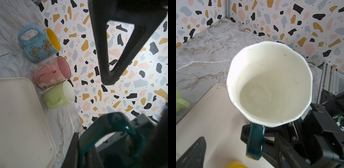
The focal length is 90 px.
Operator: Find the real distance, not the image one, between the tray located at 209,116 and the point at 282,51. Tell me briefly.
Robot: Roughly 0.324 m in a straight line.
Operator: How much distance separates the camera from the tray located at 209,116? Tell me briefly.
Robot: I'd say 0.315 m.
Operator: Tell me how far into the scene the point at 227,44 sits, measured from the camera. Tell me briefly.
Robot: 0.530 m or so.
Operator: When you look at this picture and think about how far things are from the camera, which would you say is nearer, the point at 298,65 or the point at 180,86? Tell me briefly.
Robot: The point at 298,65.
